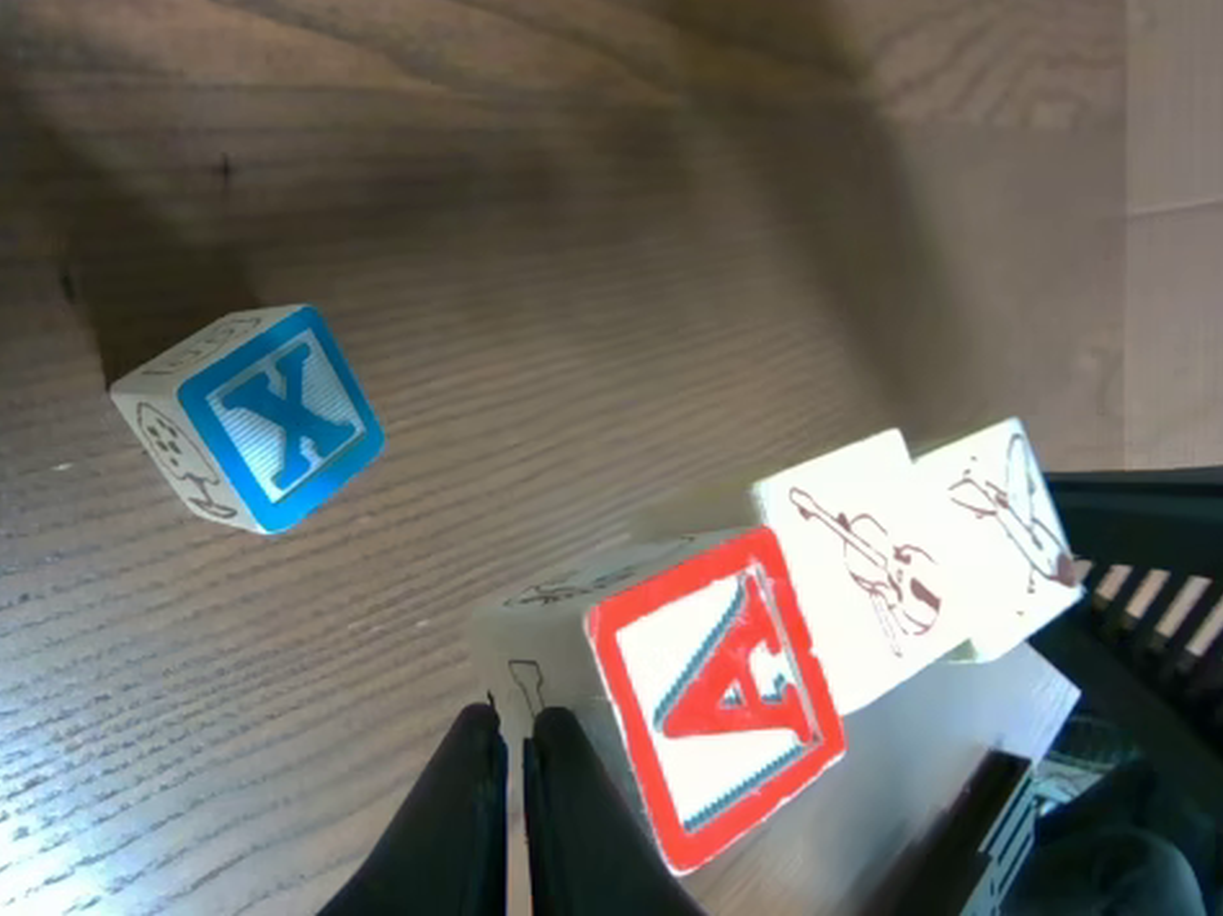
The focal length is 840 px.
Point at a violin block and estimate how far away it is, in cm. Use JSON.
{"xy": [1010, 558], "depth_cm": 13.1}
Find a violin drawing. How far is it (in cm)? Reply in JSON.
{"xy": [888, 566], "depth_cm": 12.1}
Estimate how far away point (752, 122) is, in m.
0.295
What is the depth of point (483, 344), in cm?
21.3
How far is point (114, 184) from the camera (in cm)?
14.9
